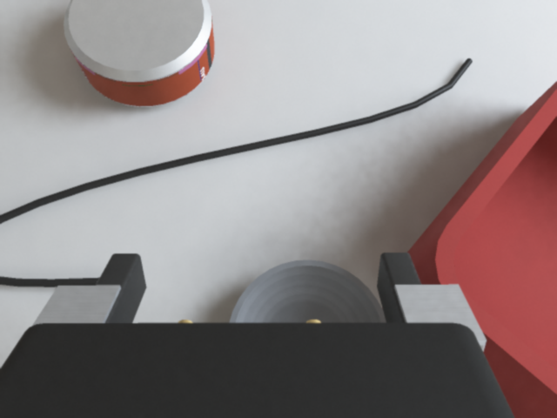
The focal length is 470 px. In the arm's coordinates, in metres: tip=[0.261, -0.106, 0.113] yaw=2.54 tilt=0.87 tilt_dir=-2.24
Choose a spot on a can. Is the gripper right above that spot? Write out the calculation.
Can: pixel (142, 47)
Going straight down, the gripper lands at: (257, 297)
Error right in the picture ≈ -0.068 m
Error up in the picture ≈ 0.136 m
Picture right, in the arm's axes = (cos(yaw), sin(yaw)) = (cos(2.54), sin(2.54)) = (-0.824, 0.566)
Picture up, in the arm's axes = (-sin(yaw), cos(yaw)) = (-0.566, -0.824)
Move = error right × picture right + error up × picture up = -0.068 × (-0.824, 0.566) + 0.136 × (-0.566, -0.824) = (-0.021, -0.151) m
Target = tip + move = (0.261, -0.106) + (-0.021, -0.151) = (0.240, -0.257) m
Length of the move = √((-0.021)² + (-0.151)²) = 0.152 m
Lined up (within 0.02 m)? 0.152 ≥ 0.02, so no
